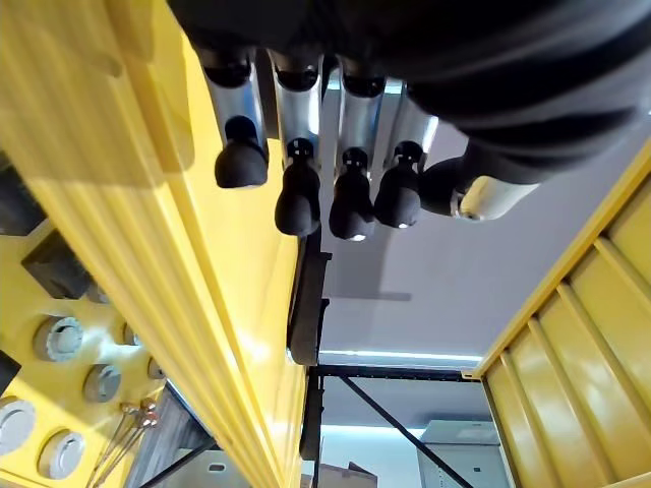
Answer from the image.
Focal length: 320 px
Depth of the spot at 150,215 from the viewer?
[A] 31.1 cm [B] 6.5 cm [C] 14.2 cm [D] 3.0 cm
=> C
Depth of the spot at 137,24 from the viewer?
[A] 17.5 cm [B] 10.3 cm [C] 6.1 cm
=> B
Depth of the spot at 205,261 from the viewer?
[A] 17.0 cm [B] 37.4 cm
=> A
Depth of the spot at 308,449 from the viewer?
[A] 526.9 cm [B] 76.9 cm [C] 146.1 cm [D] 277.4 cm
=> B
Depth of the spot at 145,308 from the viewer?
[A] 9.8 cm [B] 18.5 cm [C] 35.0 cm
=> B
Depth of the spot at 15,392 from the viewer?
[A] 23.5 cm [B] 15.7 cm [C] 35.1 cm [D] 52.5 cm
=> D
